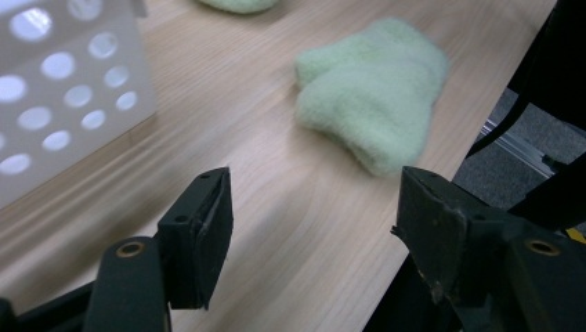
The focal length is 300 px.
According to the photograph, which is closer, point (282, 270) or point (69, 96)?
point (69, 96)

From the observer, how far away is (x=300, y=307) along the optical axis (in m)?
0.125

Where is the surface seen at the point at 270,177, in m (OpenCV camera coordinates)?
(-0.011, 0.006, 0.149)

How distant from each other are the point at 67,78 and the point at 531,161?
1.307 meters

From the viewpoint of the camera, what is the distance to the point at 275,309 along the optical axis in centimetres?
12.3

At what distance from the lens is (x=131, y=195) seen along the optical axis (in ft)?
0.432

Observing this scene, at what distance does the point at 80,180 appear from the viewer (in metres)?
0.130

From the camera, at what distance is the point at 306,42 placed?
7.83 inches

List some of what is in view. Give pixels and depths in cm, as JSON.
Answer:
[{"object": "white perforated basket", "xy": [62, 89], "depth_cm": 10.0}, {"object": "plain light-green mitten", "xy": [373, 89], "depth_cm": 14.8}]

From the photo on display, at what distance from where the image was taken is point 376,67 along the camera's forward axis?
16.1 centimetres

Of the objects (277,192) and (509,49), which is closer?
(277,192)

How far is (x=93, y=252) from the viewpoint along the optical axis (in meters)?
0.119

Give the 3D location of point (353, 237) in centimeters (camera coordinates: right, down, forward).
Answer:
(2.9, 3.4, 14.4)

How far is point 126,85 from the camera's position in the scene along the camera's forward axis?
0.120 m

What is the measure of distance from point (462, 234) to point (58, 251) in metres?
0.140

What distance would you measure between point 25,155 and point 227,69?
4.06 inches

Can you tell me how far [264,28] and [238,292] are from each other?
0.161 m

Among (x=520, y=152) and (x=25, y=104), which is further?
(x=520, y=152)
